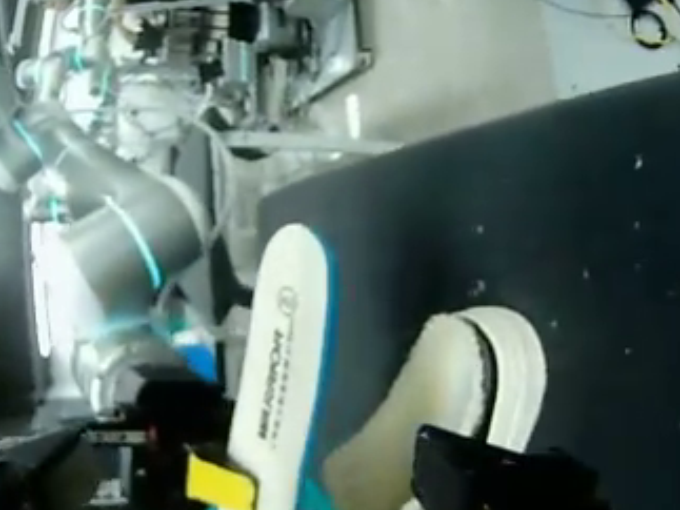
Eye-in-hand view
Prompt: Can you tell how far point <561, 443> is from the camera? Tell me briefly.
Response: The z-distance from the camera to point <561, 443> is 8.6 inches.

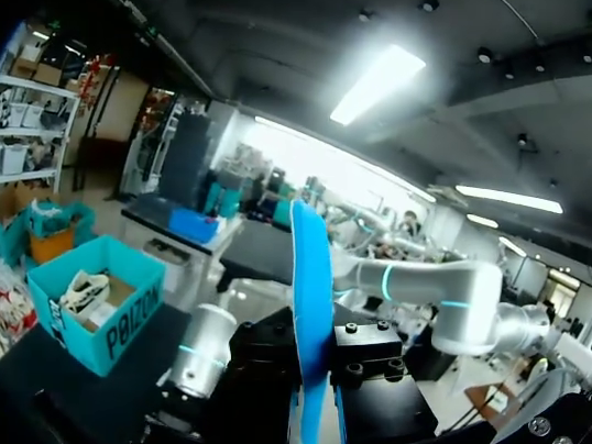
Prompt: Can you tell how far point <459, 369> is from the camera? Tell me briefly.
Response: The z-distance from the camera to point <459, 369> is 74.4 inches.

